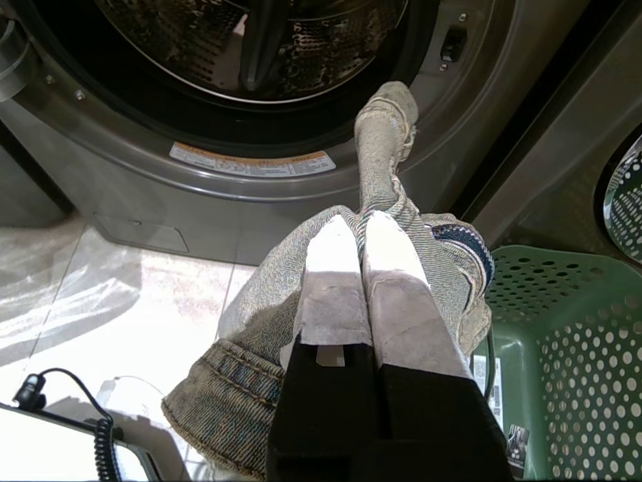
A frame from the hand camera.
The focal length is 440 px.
- the laundry basket @ [573, 360] distance to camera (mm): 800
- nearest pick (point [492, 104], the tiled floor @ [52, 290]): point [492, 104]
- depth to point [290, 121] (mm): 664
